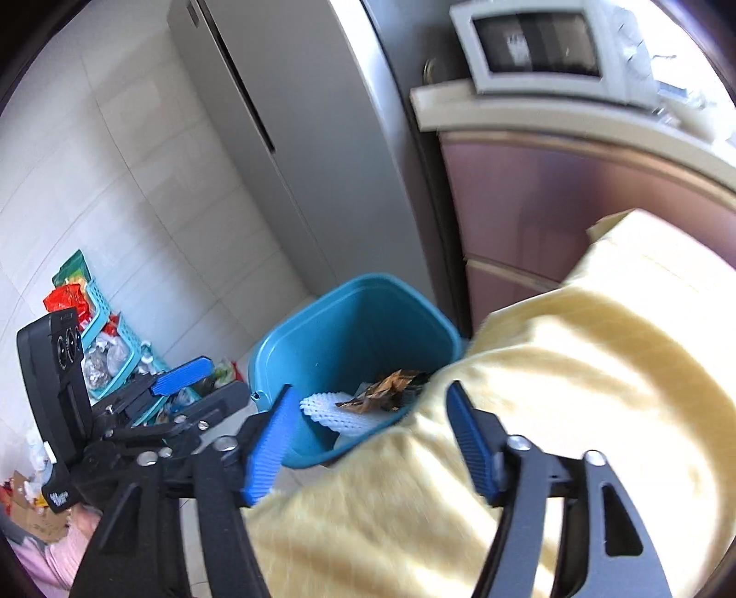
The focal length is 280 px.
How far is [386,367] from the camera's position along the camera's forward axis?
425mm

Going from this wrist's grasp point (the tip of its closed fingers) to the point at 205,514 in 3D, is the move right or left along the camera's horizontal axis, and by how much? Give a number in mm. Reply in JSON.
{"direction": "left", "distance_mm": 39}

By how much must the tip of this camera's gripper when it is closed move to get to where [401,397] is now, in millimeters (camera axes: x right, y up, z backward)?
(37, -55, -196)

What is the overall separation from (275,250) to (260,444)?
135.4 centimetres

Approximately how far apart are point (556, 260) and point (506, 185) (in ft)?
0.591

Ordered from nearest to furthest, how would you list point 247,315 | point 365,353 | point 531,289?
1. point 365,353
2. point 531,289
3. point 247,315

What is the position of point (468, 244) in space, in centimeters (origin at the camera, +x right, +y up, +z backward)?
(23.9, 18.1, -64.1)

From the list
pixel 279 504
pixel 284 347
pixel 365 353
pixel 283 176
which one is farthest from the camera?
pixel 283 176

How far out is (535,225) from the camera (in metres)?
0.460

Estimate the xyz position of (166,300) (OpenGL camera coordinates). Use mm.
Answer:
(-894, 84, -1014)

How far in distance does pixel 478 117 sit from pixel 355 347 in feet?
1.473

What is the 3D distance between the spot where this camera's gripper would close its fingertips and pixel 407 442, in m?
0.033

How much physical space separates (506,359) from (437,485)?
8.0 centimetres

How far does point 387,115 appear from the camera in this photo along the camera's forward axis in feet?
1.417

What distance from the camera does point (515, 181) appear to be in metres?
0.426

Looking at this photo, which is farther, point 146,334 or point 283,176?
point 146,334

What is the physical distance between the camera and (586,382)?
0.119 metres

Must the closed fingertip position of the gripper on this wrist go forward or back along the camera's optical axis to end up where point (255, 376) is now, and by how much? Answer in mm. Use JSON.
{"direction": "forward", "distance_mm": 155}

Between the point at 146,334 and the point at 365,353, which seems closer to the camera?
the point at 365,353

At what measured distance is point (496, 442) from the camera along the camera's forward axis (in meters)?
0.075

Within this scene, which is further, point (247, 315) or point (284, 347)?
point (247, 315)

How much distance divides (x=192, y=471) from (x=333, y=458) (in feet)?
0.528

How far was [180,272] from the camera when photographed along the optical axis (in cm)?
102.5

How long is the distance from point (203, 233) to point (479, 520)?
1.309 m

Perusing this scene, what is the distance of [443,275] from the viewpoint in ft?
2.390

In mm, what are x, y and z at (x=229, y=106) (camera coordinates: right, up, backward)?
(-488, 741, -684)

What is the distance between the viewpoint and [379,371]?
0.433 metres
